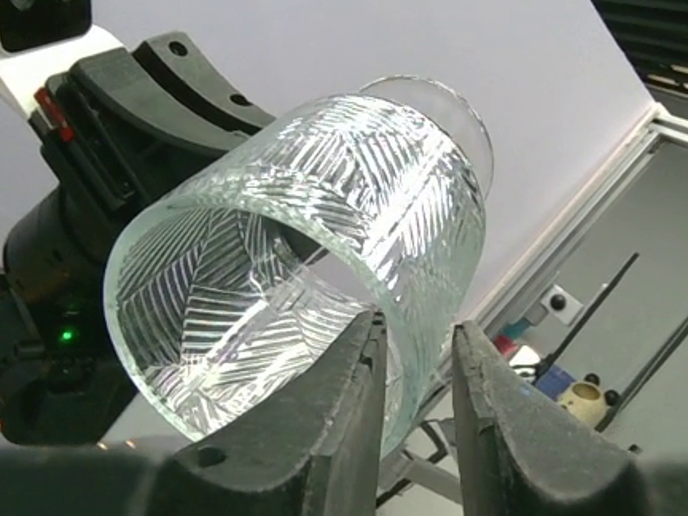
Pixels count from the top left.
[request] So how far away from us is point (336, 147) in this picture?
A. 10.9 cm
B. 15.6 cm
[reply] B
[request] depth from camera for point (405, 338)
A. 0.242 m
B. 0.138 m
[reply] B
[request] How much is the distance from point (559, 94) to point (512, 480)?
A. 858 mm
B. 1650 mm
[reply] A
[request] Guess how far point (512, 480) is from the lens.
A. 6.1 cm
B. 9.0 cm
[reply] A
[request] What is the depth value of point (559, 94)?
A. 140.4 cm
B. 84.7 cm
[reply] B
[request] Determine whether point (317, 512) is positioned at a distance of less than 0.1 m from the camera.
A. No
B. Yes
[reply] B
